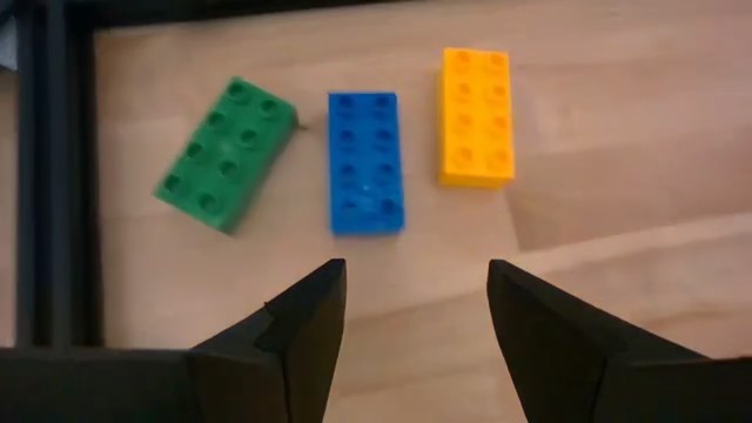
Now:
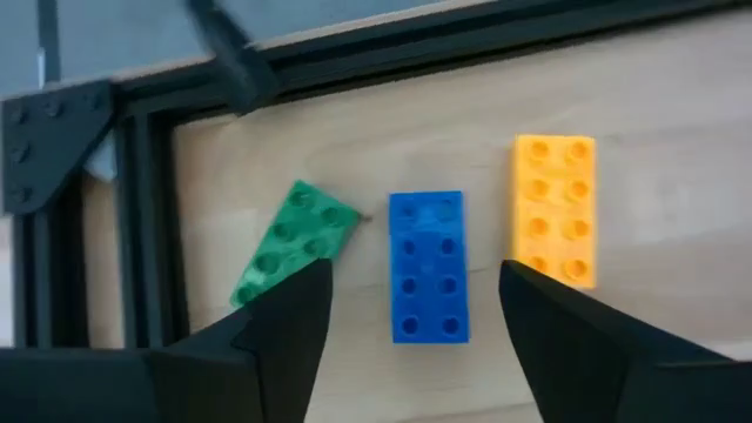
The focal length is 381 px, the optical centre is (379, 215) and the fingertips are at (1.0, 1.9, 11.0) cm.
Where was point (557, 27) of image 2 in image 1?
out of view
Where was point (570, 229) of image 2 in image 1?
[492, 124]
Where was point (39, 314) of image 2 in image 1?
out of view
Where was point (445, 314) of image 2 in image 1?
[383, 195]
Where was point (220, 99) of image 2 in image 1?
[148, 6]
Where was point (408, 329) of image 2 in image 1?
[347, 210]
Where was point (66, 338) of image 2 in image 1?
out of view
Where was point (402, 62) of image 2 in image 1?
out of view
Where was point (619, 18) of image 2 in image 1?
out of view
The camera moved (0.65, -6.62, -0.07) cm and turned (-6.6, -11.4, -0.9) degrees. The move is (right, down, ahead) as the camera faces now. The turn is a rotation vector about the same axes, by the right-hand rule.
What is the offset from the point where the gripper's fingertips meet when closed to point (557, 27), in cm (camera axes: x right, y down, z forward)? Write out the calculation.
Same point in image 1: out of view, so can't triangulate
Estimated depth ~ 17.6 cm
Right of the camera = (x - centre x) * depth / focal length = (557 - 379) * 17.6 / 381 = 8.2 cm
Down from the camera = (y - centre y) * depth / focal length = (27 - 215) * 17.6 / 381 = -8.7 cm
Offset = (right, down, depth) - fingertips = (8.2, -8.7, 17.6) - (1.0, 1.9, 11.0) = (7.2, -10.6, 6.6) cm
Between the fingers? no
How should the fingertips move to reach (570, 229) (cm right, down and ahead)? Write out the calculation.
Same point in image 1: (492, 124)
Lens distortion: small
Corrected for the turn = (492, 124) rotated by (6.6, 11.4, 0.9) degrees = (589, 68)
Disparity in y = 68 - 229 = -161 px
Pixels from centre = 68 - 215 = -147 px
Depth = (focal length * move down - pixels from centre * move ahead) / disparity = (381 * (-6.62) - (-147) * (-0.07)) / (-161) = (-2522.22 - 10.29) / (-161) = -2532.51 / (-161) = 15.7 cm
Right of the camera = (x - centre x) * depth / focal length = (570 - 379) * 15.7 / 381 = 7.9 cm
Down from the camera = (y - centre y) * depth / focal length = (229 - 215) * 15.7 / 381 = 0.6 cm
Offset = (right, down, depth) - fingertips = (7.9, 0.6, 15.7) - (1.0, 1.9, 11.0) = (6.9, -1.3, 4.7) cm
Between the fingers? no
